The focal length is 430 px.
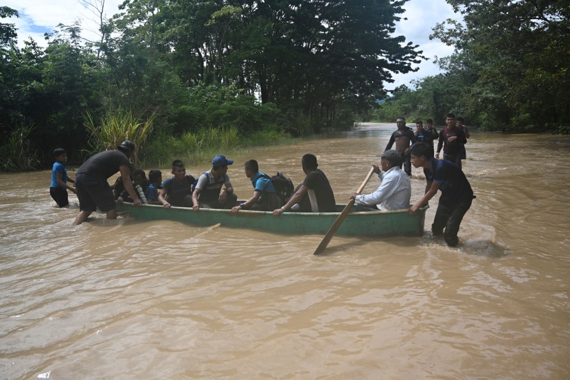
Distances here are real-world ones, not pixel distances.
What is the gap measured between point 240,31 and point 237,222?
21.1m

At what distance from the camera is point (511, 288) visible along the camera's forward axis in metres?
3.93

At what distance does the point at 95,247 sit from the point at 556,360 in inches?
200

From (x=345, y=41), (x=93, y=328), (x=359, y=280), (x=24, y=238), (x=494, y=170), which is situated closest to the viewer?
(x=93, y=328)

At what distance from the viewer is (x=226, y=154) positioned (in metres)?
15.9

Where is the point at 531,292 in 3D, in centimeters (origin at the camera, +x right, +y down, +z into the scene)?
(219, 91, 385)

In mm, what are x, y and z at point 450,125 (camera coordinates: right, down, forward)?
(3360, -1313, 8797)

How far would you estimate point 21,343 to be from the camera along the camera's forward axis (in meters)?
3.18

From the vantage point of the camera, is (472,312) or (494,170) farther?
(494,170)

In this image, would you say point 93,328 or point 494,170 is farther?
point 494,170

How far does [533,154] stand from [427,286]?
14061mm

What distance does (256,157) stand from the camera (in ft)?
54.4

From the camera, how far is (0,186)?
10.7 m

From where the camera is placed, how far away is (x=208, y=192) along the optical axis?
6562mm

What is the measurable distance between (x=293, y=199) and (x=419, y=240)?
165cm

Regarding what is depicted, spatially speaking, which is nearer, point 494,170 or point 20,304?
point 20,304

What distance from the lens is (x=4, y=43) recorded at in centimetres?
1467

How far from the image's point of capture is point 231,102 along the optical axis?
1994cm

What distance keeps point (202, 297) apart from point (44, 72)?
1299 cm

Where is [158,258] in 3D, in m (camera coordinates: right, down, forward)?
(-1.48, 0.80, 5.07)

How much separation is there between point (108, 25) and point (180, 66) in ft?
41.0

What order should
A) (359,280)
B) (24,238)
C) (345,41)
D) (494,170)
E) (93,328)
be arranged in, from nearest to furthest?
(93,328), (359,280), (24,238), (494,170), (345,41)

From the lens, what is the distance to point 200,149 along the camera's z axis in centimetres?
1572
